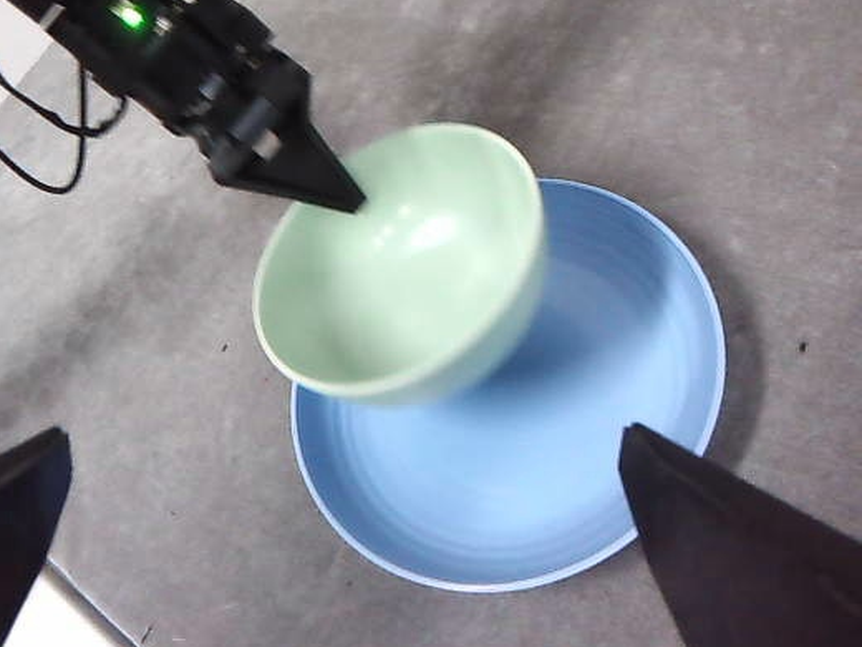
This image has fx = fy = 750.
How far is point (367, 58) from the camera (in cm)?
53.5
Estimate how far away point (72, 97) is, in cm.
72.3
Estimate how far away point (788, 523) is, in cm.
8.7
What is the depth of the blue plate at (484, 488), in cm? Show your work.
Actual span: about 18.5 cm
Opposite edges: (359, 550), (698, 268)
Apparent span = sqrt((698 - 359)^2 + (550 - 268)^2) = 441 px
Distance from the camera = focal length * actual span / apparent span = 750 * 18.5 / 441 = 31.5 cm
